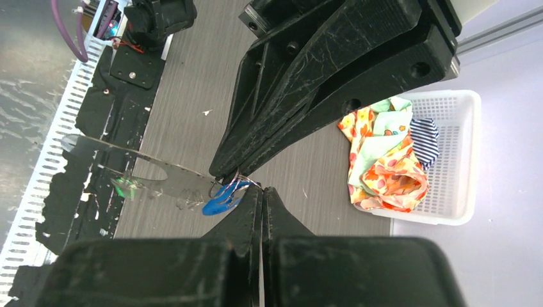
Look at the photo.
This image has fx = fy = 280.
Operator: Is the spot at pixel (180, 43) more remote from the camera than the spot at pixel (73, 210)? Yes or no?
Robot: Yes
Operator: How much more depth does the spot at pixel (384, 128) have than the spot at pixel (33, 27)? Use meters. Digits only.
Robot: 0.320
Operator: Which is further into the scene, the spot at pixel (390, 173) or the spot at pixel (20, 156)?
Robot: spot at pixel (390, 173)
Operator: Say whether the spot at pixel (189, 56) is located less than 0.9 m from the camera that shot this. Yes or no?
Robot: Yes
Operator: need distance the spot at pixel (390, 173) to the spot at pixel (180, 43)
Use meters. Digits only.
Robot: 0.568
